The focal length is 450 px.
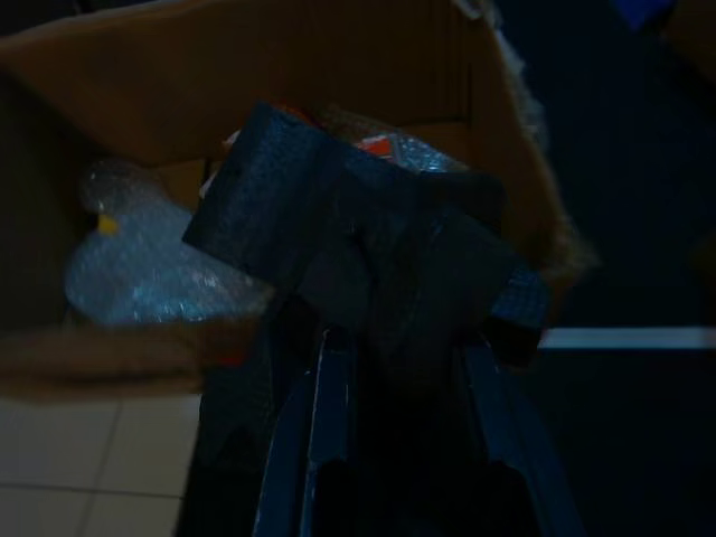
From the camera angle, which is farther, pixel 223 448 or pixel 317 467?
pixel 223 448

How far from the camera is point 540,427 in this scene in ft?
0.243

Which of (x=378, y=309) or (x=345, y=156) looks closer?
(x=378, y=309)

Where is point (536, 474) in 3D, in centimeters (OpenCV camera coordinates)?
(2.6, 3.1, 6.6)

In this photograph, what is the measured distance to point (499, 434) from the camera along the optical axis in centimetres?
7.1

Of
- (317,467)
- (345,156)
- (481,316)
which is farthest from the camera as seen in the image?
(345,156)

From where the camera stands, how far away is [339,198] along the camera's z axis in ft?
0.378

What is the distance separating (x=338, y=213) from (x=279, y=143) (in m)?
0.052

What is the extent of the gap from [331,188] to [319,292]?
31 mm

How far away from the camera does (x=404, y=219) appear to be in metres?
0.111

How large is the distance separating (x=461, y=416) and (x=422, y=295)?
2.2cm

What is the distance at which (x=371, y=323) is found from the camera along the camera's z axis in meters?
0.095

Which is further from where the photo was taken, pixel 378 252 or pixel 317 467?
pixel 378 252

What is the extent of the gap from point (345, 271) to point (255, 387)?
0.038m

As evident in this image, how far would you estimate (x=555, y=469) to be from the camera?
0.221 ft

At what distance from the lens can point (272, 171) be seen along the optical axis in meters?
0.151

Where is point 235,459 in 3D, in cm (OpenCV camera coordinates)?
(-3.1, 4.9, 11.4)

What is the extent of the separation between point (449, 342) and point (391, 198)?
1.84 inches

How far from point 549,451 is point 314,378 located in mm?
40

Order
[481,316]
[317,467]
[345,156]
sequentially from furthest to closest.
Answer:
1. [345,156]
2. [481,316]
3. [317,467]

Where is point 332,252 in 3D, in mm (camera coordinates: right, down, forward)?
(-6, -3, 110)

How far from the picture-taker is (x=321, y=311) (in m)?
0.108

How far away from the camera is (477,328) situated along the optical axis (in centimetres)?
9.0
